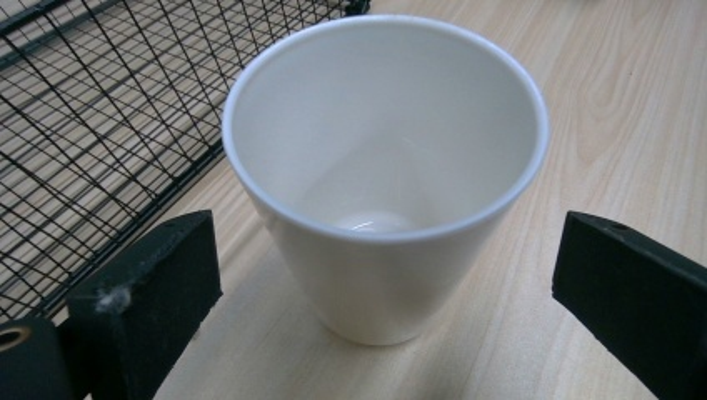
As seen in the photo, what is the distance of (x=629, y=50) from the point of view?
0.25 metres

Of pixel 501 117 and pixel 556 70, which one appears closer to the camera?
pixel 501 117

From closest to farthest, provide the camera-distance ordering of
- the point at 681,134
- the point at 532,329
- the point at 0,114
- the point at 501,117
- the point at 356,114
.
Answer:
the point at 501,117 < the point at 356,114 < the point at 532,329 < the point at 681,134 < the point at 0,114

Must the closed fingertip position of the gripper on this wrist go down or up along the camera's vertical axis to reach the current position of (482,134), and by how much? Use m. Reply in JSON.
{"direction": "up", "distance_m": 0.027}

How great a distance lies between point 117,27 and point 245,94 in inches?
11.20

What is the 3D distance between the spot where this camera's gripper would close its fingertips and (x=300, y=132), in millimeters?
39

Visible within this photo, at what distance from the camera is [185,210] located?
0.19 m

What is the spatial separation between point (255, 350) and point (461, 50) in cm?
13.6

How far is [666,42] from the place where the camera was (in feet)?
0.83

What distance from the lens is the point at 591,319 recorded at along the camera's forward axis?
84 mm

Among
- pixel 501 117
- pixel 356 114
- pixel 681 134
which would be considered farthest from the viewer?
pixel 681 134

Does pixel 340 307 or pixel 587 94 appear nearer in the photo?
pixel 340 307

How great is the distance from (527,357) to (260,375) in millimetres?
108

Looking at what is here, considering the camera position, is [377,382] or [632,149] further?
[632,149]

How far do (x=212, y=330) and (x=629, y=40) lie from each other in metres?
0.33

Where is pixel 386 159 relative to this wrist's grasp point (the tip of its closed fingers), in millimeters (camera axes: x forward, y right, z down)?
(27, 3, -23)

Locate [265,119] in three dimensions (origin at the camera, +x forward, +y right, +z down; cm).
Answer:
(9.9, -2.4, -2.2)

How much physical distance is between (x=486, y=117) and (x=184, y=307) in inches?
3.49

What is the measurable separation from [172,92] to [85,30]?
0.12 meters

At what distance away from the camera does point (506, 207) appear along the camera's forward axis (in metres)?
0.07

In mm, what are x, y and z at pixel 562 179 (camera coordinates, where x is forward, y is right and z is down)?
(193, 112, -11)

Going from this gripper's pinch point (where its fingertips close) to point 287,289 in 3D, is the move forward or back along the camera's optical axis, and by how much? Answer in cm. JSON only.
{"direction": "forward", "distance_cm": 5.2}

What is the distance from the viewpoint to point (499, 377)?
14.1 cm

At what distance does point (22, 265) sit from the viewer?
6.84 inches

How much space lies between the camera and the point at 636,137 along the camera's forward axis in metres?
0.21

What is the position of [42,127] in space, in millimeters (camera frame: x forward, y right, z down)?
(226, -196, -46)

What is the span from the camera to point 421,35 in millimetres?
102
